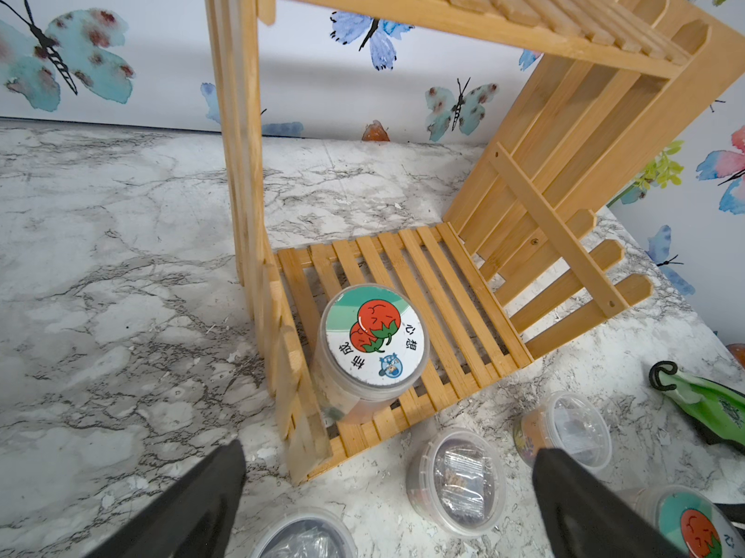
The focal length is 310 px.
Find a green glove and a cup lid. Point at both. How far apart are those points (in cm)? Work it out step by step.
Green glove: pixel (733, 419), depth ≈ 43.5 cm
Cup lid: pixel (375, 335), depth ≈ 22.6 cm
Gap in the image plane ≈ 51.0 cm
Depth gap = 43.5 - 22.6 = 20.9 cm
Total distance = √(gap in the image plane² + depth gap²) = √(51.0² + 20.9²) = 55.1 cm
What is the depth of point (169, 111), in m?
0.411
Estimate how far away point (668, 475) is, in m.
0.374
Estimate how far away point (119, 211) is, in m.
0.329
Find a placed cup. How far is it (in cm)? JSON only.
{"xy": [565, 423], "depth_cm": 29.8}
